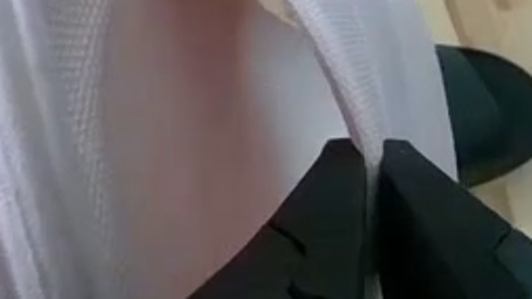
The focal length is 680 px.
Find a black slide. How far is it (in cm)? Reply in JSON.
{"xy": [503, 113], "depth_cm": 44.2}
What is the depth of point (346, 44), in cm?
10.6
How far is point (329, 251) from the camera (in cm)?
6.8
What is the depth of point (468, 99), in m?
0.43
